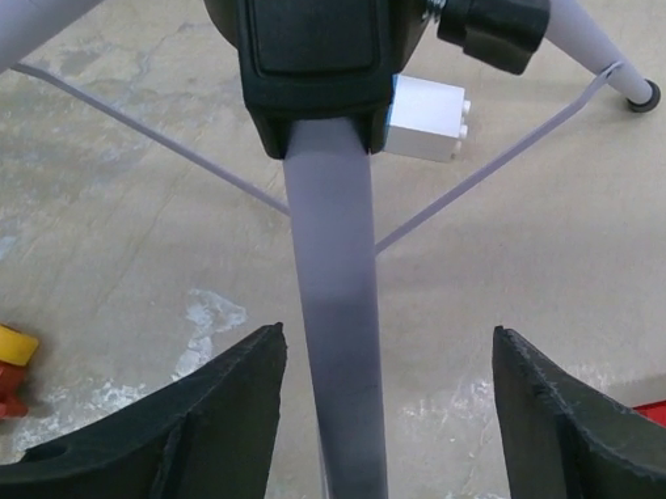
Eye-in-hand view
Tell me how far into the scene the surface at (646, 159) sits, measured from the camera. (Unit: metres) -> 0.327 metres
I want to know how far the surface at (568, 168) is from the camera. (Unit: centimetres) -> 32.5 centimetres
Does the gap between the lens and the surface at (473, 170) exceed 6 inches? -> yes
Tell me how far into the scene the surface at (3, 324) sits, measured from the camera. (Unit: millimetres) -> 302 millimetres
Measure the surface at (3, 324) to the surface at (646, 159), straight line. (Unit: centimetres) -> 36.9 centimetres
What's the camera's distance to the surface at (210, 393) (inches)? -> 3.9 inches
